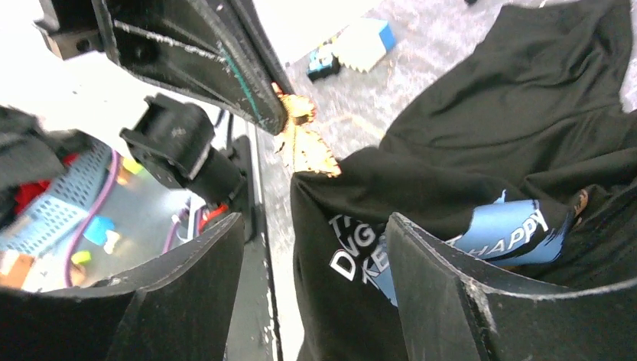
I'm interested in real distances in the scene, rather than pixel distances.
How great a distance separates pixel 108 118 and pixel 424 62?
1.172 feet

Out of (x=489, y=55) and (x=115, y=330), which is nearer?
(x=115, y=330)

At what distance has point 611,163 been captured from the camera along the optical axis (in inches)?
8.08

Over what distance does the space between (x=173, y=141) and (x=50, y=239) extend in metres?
0.55

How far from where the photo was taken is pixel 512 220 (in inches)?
7.29

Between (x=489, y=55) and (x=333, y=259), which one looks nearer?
(x=333, y=259)

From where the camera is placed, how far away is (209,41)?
0.13m

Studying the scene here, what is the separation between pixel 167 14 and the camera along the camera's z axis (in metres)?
0.14

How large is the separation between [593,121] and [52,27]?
33.1 centimetres

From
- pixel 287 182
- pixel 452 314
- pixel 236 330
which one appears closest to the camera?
pixel 452 314

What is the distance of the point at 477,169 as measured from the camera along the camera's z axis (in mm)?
283

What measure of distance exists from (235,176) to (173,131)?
10.2cm

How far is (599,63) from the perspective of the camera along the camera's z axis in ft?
0.90

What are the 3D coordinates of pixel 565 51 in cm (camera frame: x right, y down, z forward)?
(22.7, -11.8, 30.1)

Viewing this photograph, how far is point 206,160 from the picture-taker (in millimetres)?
394

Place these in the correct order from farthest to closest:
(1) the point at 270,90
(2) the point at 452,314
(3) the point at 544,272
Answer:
(3) the point at 544,272 → (1) the point at 270,90 → (2) the point at 452,314

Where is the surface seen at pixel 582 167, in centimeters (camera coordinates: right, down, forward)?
(17.3, -0.9, 21.5)

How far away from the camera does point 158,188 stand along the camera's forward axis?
57.7 centimetres

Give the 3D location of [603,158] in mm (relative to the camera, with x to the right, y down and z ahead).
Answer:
(182, -14, 209)

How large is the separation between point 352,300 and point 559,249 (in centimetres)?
13.9

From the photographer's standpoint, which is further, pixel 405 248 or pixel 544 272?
pixel 544 272

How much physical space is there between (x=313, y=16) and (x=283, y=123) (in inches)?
21.48

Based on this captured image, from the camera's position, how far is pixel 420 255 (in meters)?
0.10
